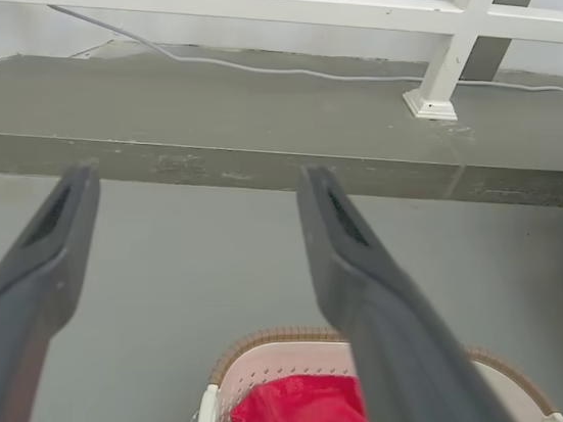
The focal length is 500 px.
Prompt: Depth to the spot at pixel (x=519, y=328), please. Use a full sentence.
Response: Seen from the camera, the spot at pixel (x=519, y=328) lies at a depth of 69.6cm.

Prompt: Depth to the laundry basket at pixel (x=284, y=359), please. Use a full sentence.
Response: Seen from the camera, the laundry basket at pixel (x=284, y=359) lies at a depth of 46.9cm.

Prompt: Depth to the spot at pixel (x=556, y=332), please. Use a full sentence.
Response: Seen from the camera, the spot at pixel (x=556, y=332) lies at a depth of 70.1cm.

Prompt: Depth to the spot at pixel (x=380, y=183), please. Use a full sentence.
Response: Seen from the camera, the spot at pixel (x=380, y=183) lies at a depth of 80.7cm.

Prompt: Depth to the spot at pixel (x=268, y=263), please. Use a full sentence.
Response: Seen from the camera, the spot at pixel (x=268, y=263) lies at a depth of 68.9cm.

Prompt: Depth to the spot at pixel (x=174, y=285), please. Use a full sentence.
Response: Seen from the camera, the spot at pixel (x=174, y=285) lies at a depth of 63.1cm.

